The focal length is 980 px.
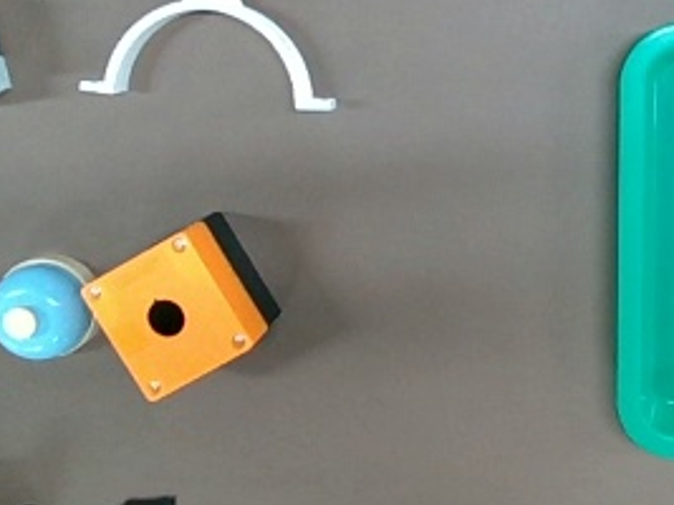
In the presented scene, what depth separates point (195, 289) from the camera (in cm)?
57.6

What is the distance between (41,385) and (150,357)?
0.127 meters

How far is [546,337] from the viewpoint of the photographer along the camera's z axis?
23.78 inches

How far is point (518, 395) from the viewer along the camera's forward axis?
0.617 m

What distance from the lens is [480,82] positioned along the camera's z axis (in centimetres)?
57.5

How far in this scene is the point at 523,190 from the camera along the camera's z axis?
1.918ft

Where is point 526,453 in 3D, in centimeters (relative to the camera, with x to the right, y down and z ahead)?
(12.1, 12.8, 62.5)

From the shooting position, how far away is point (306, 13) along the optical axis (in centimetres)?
58.7

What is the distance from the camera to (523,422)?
0.621 m

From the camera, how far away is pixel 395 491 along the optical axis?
651mm

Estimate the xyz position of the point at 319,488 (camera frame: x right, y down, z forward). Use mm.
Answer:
(-9, 151, 661)

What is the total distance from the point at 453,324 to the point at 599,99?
0.547 ft

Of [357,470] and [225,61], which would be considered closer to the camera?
[225,61]

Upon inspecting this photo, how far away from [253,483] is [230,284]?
0.509 feet

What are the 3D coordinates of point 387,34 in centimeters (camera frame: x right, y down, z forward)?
(3.0, -13.0, 58.0)

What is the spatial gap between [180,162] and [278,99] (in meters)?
0.074

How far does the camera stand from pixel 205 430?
0.668m

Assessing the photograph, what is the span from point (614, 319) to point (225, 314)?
0.231 metres

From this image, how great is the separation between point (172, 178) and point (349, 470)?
0.712 feet
